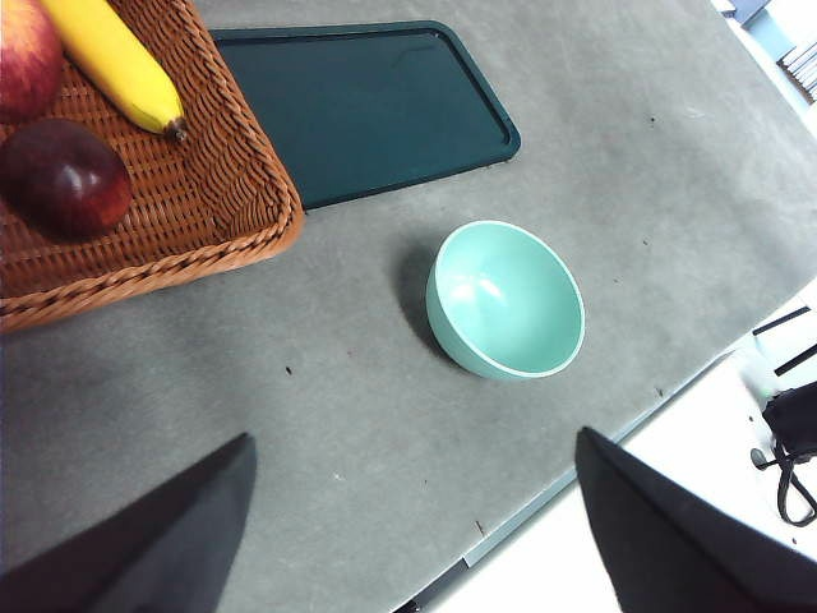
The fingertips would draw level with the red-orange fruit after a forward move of two hundred twenty-seven millimetres.
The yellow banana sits three hundred forty-one millimetres from the gripper's fingertips.
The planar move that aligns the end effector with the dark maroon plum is one hundred seventy-seven millimetres to the left and twenty-nine millimetres up.
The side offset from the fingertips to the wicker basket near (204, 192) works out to one hundred thirty-nine millimetres to the left.
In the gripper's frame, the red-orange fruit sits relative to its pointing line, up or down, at eighty-seven millimetres up.
